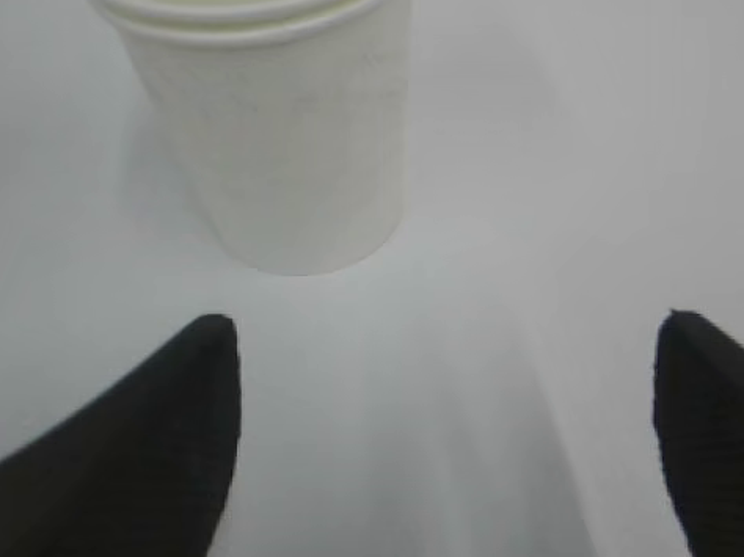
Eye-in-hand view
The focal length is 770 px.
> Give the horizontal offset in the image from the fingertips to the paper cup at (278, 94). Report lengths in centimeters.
left 3.3
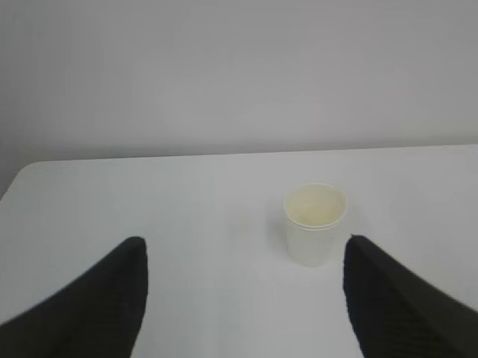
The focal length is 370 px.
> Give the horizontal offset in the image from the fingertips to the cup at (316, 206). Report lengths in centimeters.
right 9.3
